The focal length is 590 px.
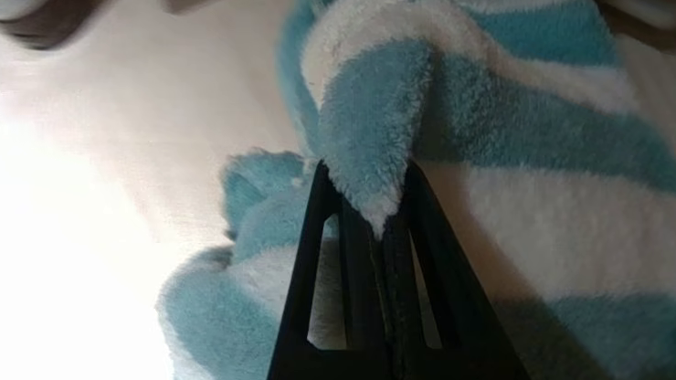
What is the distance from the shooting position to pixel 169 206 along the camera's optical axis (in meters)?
0.359

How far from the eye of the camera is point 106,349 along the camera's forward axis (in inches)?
13.26

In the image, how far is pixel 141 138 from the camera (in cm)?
38.0

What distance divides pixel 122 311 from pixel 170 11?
0.207 metres

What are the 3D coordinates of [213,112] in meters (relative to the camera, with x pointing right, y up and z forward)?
(-0.080, 0.049, 0.375)

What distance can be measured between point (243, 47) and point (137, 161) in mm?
101

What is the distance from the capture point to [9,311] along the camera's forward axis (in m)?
0.357

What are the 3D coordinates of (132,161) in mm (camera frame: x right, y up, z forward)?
(-132, 18, 376)

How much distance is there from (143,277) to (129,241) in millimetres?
26

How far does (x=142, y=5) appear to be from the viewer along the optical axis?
1.365ft

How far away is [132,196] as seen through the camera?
0.367 m

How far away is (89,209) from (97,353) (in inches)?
3.56

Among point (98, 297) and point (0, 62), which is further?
point (0, 62)

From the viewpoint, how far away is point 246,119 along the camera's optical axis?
1.210 ft

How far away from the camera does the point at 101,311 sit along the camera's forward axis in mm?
345
